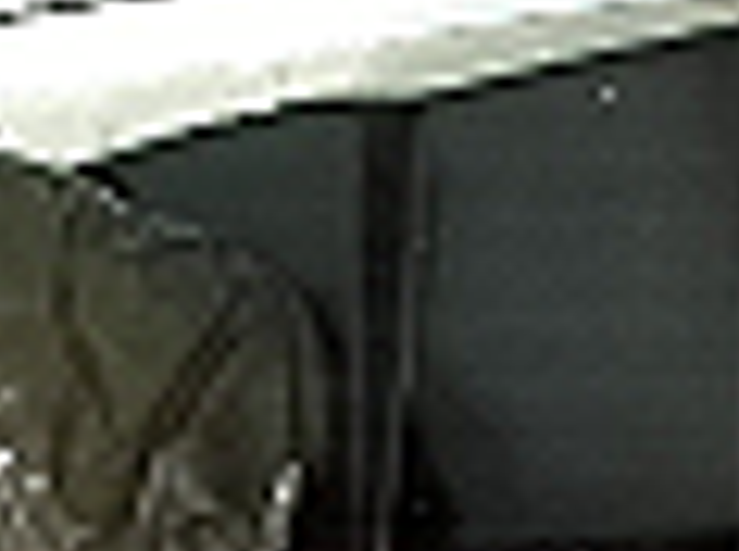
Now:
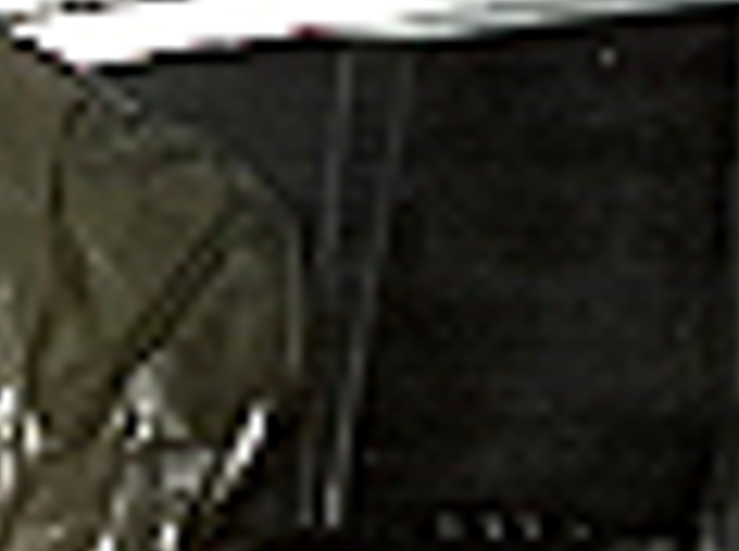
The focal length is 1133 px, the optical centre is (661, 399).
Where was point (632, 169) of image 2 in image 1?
[646, 201]
